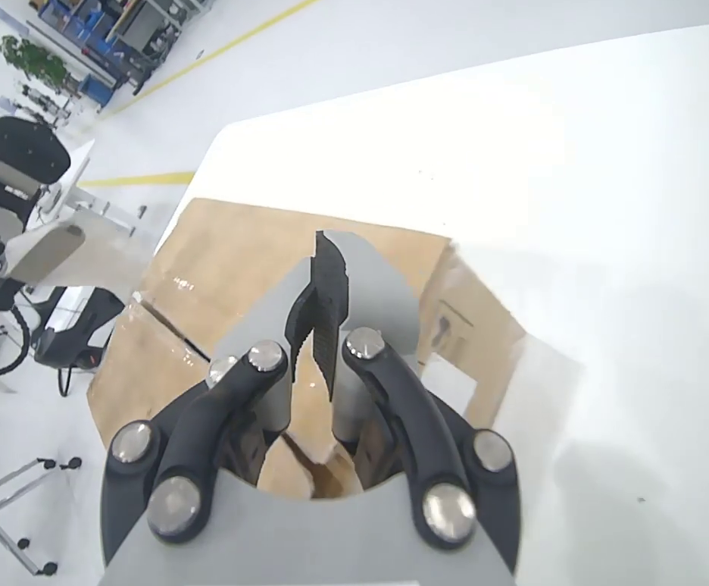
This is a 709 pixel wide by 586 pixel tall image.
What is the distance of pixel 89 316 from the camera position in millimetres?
1908

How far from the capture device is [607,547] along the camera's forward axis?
23.1 centimetres

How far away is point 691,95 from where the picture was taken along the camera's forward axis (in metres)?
0.28

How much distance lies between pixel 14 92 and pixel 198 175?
269.69 inches

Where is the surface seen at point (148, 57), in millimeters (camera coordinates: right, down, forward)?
(-2772, -3139, 4266)

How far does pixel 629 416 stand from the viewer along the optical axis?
24.6 cm

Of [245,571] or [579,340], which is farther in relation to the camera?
[579,340]

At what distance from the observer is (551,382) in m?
0.28

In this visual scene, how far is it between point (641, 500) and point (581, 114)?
30.6 centimetres

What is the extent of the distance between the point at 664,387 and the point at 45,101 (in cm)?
738.8

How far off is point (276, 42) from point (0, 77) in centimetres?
544.8

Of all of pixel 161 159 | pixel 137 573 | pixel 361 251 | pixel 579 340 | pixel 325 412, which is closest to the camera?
pixel 137 573

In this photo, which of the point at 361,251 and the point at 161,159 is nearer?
the point at 361,251

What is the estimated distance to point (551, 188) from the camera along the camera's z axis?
0.32 meters

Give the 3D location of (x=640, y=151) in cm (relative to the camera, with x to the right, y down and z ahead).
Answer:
(23.0, -11.2, 28.9)

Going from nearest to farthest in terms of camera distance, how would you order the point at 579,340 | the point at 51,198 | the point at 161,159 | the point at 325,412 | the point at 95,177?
1. the point at 325,412
2. the point at 579,340
3. the point at 51,198
4. the point at 161,159
5. the point at 95,177

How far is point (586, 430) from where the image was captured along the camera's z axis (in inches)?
10.11

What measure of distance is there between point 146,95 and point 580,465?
17.754 ft

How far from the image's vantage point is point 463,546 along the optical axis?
5.8 cm

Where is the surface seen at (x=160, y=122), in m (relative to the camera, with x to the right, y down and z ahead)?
(-1.975, -1.708, 3.314)

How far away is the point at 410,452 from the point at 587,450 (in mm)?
244

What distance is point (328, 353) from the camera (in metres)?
0.11

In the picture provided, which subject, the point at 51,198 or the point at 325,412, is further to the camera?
the point at 51,198
